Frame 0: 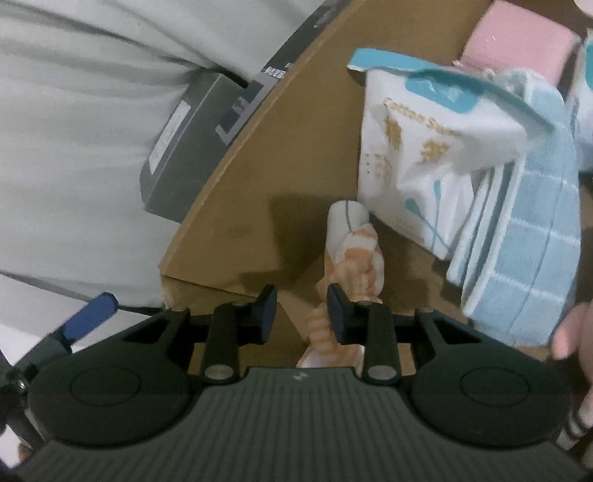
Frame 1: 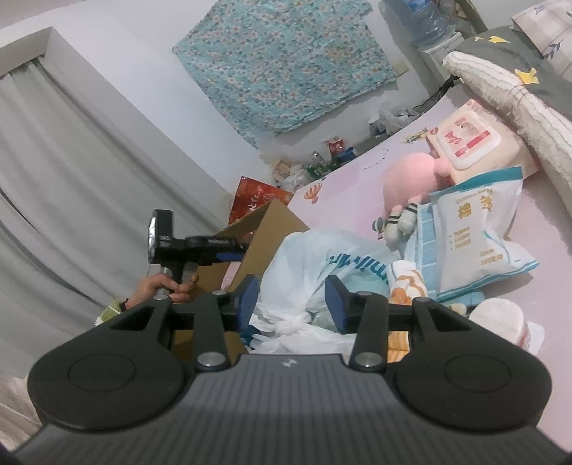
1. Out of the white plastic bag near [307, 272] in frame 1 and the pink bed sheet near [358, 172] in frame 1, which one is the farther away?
The pink bed sheet.
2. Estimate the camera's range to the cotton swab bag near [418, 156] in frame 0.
Approximately 15.0 centimetres.
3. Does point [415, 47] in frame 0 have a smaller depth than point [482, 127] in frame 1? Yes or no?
Yes.
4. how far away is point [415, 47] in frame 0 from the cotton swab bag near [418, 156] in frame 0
Approximately 11.5 centimetres.
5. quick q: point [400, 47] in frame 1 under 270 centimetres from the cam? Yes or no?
Yes.
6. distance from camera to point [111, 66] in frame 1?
Approximately 130.9 centimetres.
